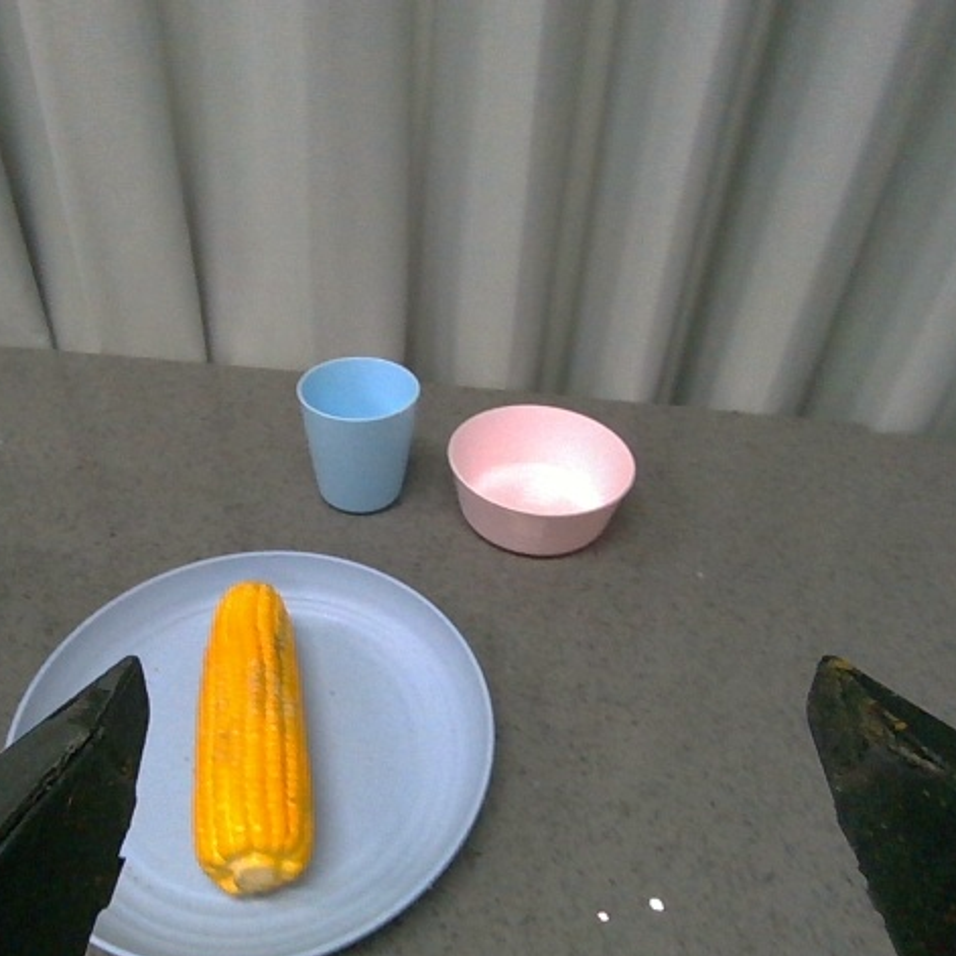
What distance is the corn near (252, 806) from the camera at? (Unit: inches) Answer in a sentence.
The z-distance from the camera to the corn near (252, 806) is 12.5 inches.
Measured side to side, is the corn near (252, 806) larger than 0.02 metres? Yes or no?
yes
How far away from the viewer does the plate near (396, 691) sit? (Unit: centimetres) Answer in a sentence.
In this image, the depth of the plate near (396, 691) is roughly 41.9 centimetres.
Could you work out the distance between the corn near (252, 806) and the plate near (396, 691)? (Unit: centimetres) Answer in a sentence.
As the crow flies, the corn near (252, 806) to the plate near (396, 691) is 11.8 centimetres.
